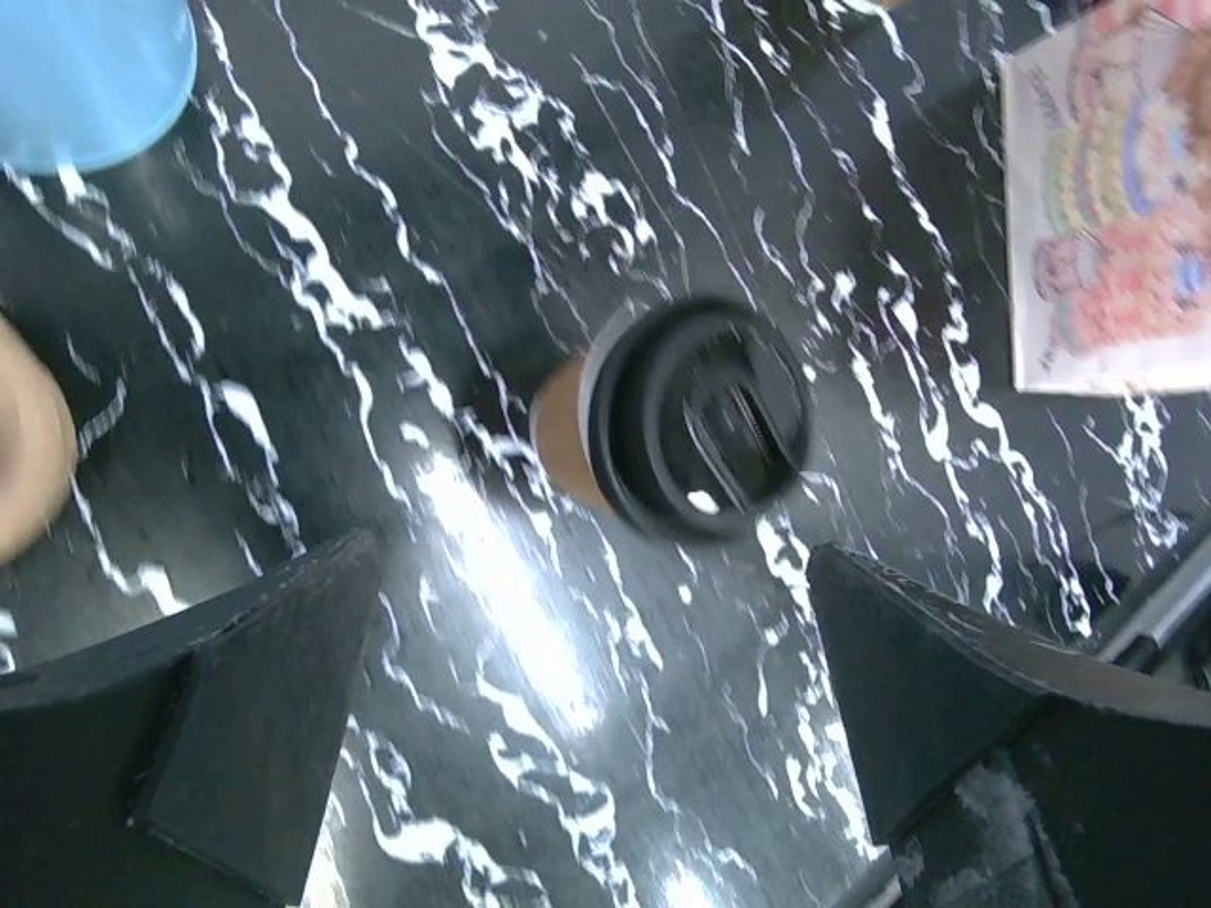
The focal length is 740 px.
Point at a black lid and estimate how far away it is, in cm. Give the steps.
Location: (701, 430)
Opposite edges: (698, 299), (698, 536)
Apparent size = 536 - 299 = 237 px
True size ~ 7.8 cm
Distance = focal length * true size / apparent size = 740 * 7.8 / 237 = 24.4 cm
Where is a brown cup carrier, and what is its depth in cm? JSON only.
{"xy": [35, 420], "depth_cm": 19.9}
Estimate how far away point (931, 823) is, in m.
0.097
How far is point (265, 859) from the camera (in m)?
0.099
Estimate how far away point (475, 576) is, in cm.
31.8
